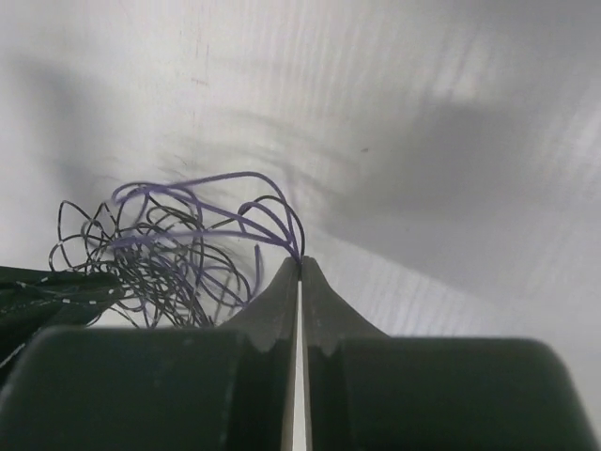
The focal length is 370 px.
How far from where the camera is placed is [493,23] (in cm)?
11.9

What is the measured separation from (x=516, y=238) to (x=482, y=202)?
18 mm

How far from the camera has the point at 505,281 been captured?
14.1 centimetres

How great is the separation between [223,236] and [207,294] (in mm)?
43

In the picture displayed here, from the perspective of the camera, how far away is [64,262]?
28.8 cm

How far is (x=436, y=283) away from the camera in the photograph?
0.154 metres

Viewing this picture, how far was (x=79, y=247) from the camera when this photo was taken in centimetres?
27.0

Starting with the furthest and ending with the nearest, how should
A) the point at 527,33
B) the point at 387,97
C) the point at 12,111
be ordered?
the point at 12,111 → the point at 387,97 → the point at 527,33

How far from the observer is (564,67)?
11.5 cm

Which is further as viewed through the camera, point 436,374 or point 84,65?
point 84,65

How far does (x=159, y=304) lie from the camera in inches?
9.27

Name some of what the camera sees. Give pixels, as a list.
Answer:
- thin purple wire (238,218)

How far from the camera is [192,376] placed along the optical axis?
0.100ft

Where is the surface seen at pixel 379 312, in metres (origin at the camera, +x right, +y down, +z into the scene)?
(0.035, 0.041, 0.171)

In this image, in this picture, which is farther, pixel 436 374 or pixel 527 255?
pixel 527 255

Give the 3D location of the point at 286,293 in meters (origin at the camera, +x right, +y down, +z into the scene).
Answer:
(-0.005, 0.020, 0.104)

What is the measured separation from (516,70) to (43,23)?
9.73 inches

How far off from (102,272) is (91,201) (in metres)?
0.056
